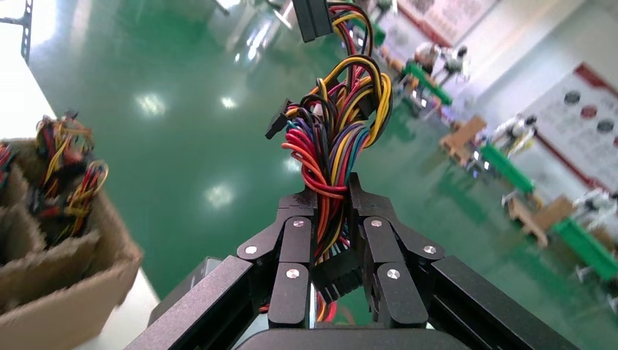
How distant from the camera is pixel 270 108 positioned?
269.7 centimetres

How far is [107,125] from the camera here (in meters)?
1.67

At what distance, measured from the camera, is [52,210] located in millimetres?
453

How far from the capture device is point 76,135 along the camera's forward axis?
1.646ft

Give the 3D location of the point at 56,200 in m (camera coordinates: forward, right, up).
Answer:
(0.463, -0.375, -0.033)

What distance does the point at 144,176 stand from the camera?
157.6 cm

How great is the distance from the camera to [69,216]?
471 millimetres

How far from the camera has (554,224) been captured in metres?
2.33

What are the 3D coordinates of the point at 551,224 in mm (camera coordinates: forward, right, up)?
(2334, 1781, -338)

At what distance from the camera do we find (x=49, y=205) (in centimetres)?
45.5

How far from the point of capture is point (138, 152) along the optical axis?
5.449ft
